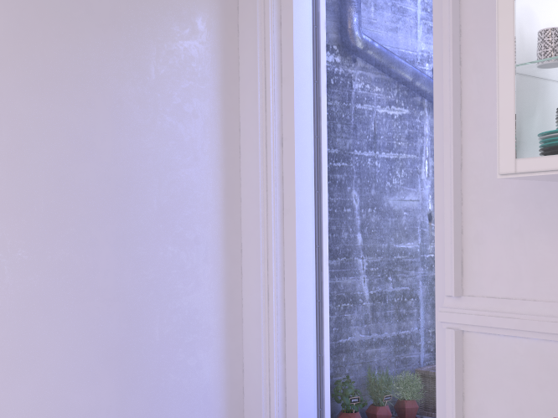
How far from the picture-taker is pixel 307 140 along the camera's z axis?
12.3ft

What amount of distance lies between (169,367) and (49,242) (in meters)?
0.88

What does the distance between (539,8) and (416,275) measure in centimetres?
195

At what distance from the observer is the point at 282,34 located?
3.78 meters

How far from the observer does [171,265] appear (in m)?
3.64

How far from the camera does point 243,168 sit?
12.9 ft

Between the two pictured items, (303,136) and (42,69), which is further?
(303,136)

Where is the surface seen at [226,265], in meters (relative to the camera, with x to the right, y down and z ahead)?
(-0.27, 0.30, 3.87)

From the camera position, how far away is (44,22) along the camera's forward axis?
10.7 ft

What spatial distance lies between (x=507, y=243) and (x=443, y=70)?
713mm

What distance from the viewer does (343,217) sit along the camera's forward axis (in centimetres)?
386

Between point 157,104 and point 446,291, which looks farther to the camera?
point 157,104

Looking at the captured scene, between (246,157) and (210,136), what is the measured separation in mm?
224

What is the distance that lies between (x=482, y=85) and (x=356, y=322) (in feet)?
4.91

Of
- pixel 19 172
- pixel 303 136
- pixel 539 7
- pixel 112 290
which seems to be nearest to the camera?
pixel 539 7

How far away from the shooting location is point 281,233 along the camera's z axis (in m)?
3.74

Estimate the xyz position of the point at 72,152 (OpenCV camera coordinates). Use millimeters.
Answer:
(-935, -255, 3323)

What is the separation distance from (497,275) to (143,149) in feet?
5.68

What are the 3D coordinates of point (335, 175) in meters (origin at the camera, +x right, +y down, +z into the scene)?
(0.29, -0.17, 3.85)

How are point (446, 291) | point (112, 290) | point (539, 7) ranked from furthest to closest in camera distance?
point (112, 290), point (446, 291), point (539, 7)

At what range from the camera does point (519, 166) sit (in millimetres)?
2281

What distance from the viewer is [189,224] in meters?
3.73
